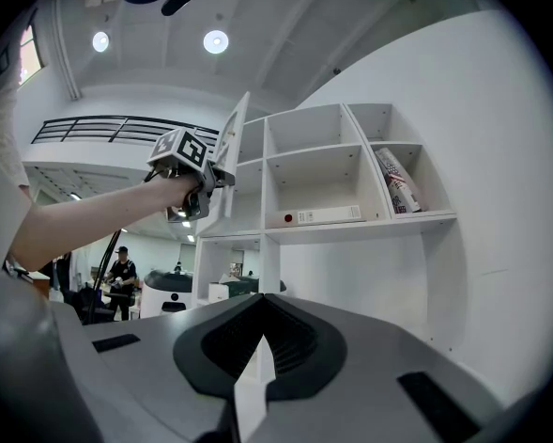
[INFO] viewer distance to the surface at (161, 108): 194.7 centimeters
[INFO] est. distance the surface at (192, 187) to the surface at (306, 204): 56.4 centimeters
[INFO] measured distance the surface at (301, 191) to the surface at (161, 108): 350.2 centimeters
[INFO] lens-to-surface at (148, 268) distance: 412.0 centimeters
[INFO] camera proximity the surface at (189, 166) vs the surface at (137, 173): the surface at (189, 166)
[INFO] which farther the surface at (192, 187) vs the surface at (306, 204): the surface at (306, 204)
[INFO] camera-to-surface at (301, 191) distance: 74.0 centimeters
